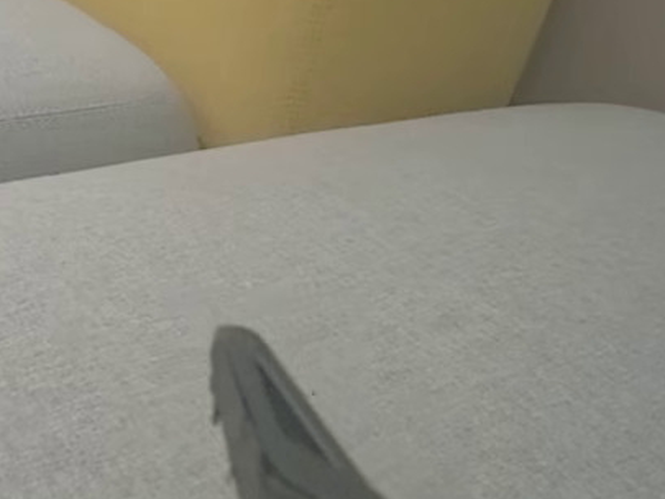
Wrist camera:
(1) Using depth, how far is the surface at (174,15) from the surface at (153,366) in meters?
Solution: approximately 0.524 m
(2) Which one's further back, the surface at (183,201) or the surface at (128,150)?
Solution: the surface at (128,150)
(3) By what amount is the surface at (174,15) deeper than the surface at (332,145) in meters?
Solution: approximately 0.215 m
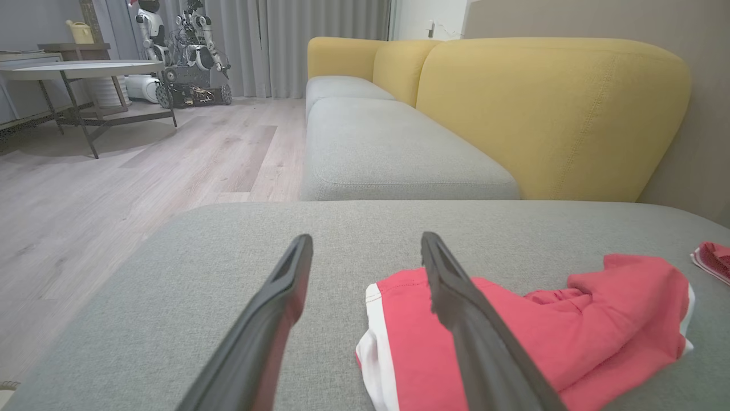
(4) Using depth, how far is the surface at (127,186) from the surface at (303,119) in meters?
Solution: approximately 1.616 m
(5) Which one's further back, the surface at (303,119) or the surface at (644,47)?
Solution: the surface at (303,119)
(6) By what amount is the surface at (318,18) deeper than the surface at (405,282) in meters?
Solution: approximately 2.873 m
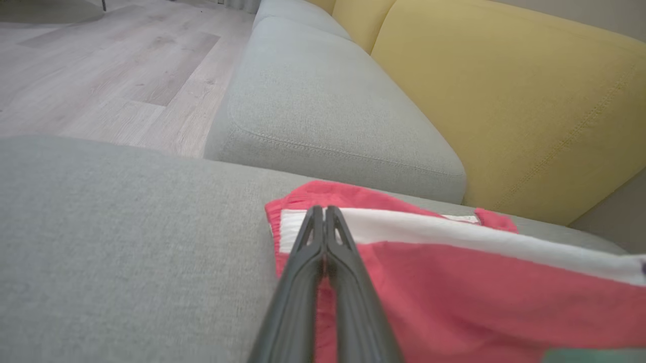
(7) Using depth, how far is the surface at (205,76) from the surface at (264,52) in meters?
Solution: approximately 0.768 m
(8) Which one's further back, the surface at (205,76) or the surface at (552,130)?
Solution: the surface at (205,76)
